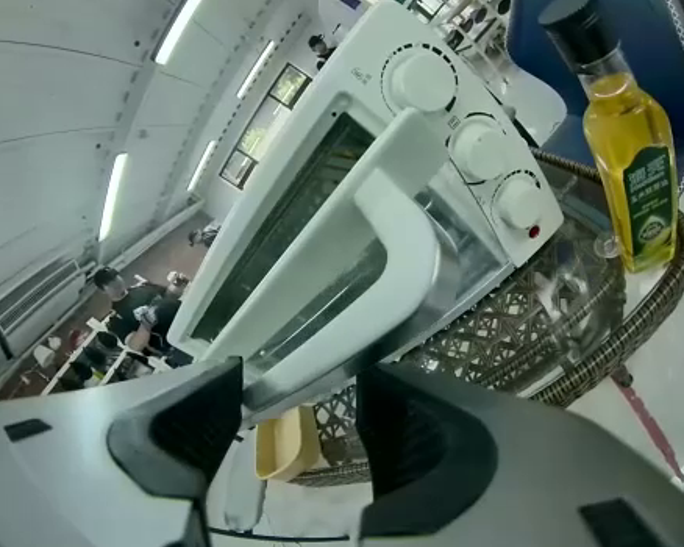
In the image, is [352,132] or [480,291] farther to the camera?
[480,291]

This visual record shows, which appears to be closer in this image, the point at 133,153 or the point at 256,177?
the point at 256,177

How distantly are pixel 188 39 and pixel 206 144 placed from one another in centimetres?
210.5

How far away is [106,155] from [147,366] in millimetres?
2522

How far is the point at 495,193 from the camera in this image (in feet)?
0.56

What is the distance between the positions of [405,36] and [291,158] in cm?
11.1

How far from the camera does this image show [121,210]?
2.60 metres

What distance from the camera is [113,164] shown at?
1.52 metres

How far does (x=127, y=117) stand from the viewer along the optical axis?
153.0 centimetres

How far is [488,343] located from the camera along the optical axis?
0.24 m

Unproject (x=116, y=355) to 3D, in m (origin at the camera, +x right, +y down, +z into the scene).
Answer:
(-2.396, 1.004, 1.824)

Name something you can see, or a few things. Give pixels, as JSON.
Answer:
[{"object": "oil bottle", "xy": [630, 158]}, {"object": "wicker table", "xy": [528, 314]}]

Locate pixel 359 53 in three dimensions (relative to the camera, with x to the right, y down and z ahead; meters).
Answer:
(0.017, -0.133, 0.109)

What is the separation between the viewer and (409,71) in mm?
111

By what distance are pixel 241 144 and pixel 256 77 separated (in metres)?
1.35

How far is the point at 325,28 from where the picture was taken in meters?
3.16

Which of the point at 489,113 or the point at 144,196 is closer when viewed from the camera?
the point at 489,113

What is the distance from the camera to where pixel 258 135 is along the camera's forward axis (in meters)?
3.78
